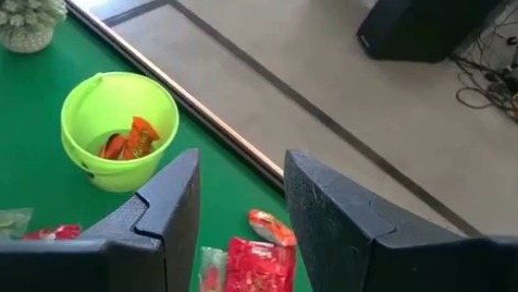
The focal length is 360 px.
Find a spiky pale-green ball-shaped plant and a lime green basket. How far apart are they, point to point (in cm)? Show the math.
Spiky pale-green ball-shaped plant: pixel (13, 11), depth ≈ 54.1 cm
Lime green basket: pixel (116, 96), depth ≈ 51.8 cm
Gap in the image plane ≈ 21.2 cm
Depth gap = 54.1 − 51.8 = 2.3 cm
Distance = √(gap in the image plane² + depth gap²) = √(21.2² + 2.3²) = 21.3 cm
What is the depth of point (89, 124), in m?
0.520
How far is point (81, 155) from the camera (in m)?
0.419
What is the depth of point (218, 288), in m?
0.454
